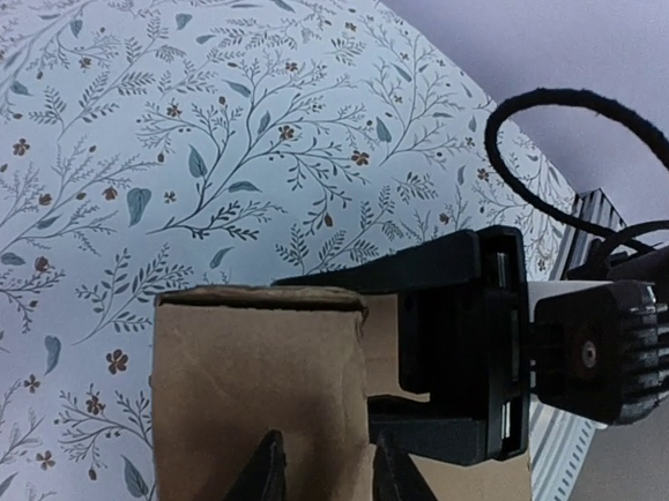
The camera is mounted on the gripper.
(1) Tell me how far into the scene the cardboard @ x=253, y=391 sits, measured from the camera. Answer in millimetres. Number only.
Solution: 102
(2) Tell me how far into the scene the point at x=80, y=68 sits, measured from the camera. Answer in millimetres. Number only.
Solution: 296
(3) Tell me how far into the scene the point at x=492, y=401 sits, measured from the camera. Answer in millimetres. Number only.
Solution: 136
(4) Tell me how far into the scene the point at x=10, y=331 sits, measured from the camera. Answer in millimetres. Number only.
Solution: 213
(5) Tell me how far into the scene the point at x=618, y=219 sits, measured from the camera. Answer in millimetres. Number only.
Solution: 553
